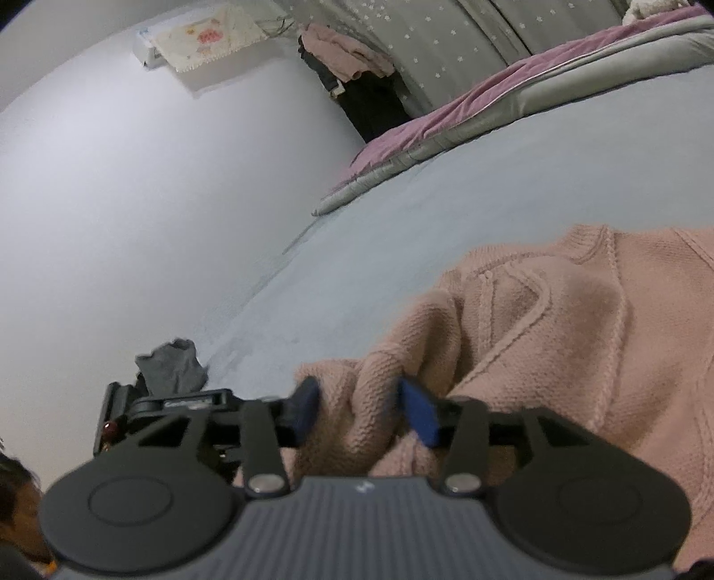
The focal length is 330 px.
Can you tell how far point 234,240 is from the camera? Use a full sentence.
The distance from the camera to point 234,240 is 1.81 metres.
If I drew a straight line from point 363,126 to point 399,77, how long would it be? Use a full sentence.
The direct distance between point 363,126 and point 399,77 works out to 0.50 metres.
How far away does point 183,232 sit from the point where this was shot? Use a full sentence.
In this image, the depth of point 183,232 is roughly 1.64 metres.
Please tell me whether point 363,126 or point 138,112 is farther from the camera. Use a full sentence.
Between point 363,126 and point 138,112, the one lying at greater depth is point 363,126.
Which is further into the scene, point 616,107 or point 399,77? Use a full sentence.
Checking point 616,107 against point 399,77, the farther from the camera turns out to be point 399,77.
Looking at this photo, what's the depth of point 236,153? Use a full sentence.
Looking through the camera, point 236,153 is about 1.83 metres away.
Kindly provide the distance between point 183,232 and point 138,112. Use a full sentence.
distance from point 183,232 to point 138,112 is roughly 0.90 metres
